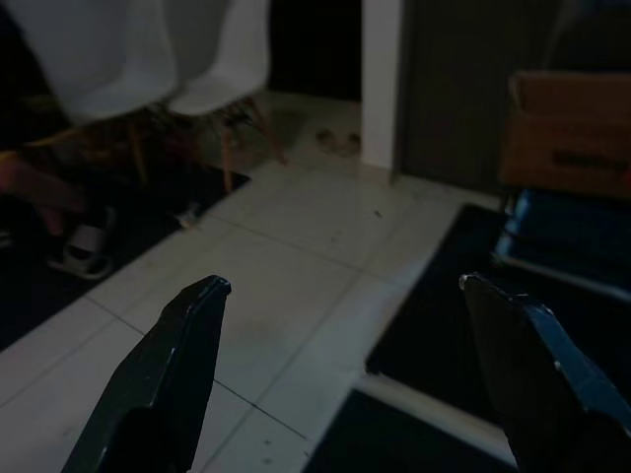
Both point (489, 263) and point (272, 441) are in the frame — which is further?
point (489, 263)

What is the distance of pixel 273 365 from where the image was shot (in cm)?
101.9

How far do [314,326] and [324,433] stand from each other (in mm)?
296

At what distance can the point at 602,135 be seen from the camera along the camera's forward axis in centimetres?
81.8

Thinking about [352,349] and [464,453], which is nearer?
[464,453]

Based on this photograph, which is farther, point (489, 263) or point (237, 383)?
point (489, 263)

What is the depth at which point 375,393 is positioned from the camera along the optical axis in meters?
0.94

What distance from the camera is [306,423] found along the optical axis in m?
0.90

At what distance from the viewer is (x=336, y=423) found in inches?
35.11

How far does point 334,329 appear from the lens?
1.10 m

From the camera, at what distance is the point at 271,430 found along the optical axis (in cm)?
89.3

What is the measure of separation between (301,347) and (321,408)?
17.9 cm

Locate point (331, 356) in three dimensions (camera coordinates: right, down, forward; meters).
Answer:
(0.030, 0.311, 1.029)

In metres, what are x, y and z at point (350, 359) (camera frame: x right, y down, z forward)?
(0.078, 0.316, 1.020)

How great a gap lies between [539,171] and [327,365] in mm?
669

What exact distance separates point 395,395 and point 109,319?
83.7 centimetres

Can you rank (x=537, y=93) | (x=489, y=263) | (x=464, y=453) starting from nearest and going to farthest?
(x=464, y=453), (x=537, y=93), (x=489, y=263)

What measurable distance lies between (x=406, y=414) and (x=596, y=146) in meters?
0.70

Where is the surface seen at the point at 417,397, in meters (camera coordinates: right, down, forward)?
(0.225, 0.376, 0.925)

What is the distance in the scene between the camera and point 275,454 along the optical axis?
0.85 meters

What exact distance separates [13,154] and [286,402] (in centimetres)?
92.2

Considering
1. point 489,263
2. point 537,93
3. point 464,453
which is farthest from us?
point 489,263

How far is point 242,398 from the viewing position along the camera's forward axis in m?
0.96
